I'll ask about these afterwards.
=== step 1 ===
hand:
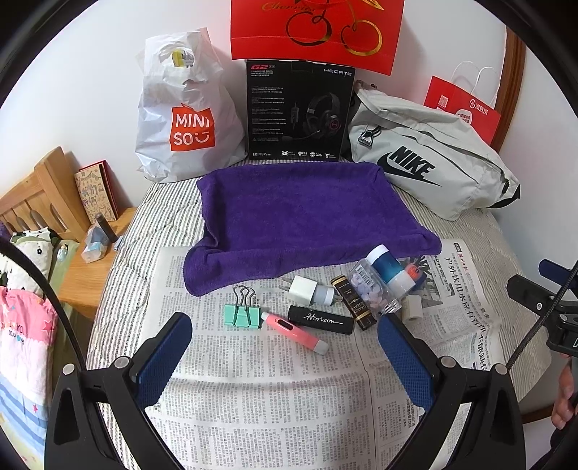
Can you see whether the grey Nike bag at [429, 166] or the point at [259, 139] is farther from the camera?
the point at [259, 139]

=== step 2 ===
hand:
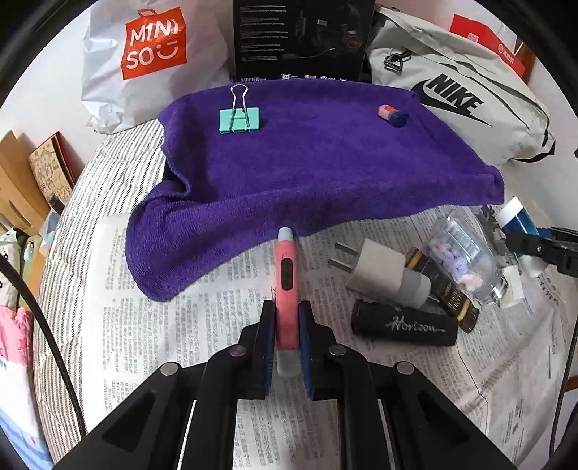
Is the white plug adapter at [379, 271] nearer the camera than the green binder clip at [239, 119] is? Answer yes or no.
yes

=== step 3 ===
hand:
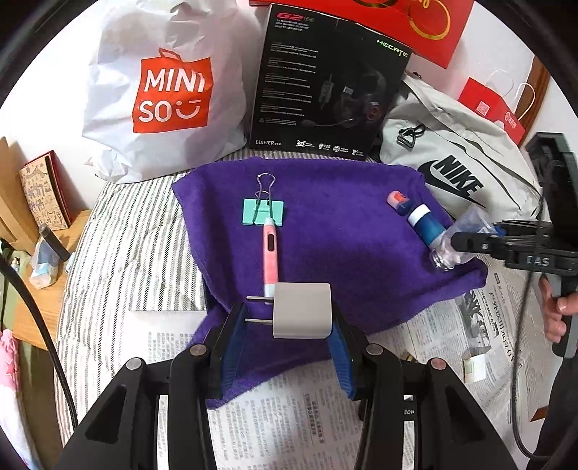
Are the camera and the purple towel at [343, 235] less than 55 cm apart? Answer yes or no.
yes

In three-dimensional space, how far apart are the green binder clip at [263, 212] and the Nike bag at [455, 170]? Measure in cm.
32 cm

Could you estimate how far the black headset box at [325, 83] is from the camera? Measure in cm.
23 cm

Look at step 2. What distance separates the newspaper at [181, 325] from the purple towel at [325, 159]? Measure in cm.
17 cm

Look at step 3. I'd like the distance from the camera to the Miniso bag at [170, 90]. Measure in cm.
15 cm

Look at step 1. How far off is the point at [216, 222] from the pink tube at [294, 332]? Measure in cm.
19 cm

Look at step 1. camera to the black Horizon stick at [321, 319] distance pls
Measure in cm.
24 cm

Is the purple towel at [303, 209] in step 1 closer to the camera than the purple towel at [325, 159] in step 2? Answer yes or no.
no

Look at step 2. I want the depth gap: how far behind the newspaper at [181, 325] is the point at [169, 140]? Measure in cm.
3 cm

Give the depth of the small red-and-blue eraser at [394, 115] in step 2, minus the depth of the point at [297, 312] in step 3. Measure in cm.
12 cm

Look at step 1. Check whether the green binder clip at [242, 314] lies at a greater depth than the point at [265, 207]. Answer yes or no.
no

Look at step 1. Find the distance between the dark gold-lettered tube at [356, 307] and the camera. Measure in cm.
25 cm

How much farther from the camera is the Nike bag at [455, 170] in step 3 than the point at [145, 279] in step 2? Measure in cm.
15 cm

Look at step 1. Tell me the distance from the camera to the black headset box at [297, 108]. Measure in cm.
37 cm

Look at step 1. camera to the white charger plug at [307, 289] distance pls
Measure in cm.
25 cm

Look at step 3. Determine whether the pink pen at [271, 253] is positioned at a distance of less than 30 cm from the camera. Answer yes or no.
yes

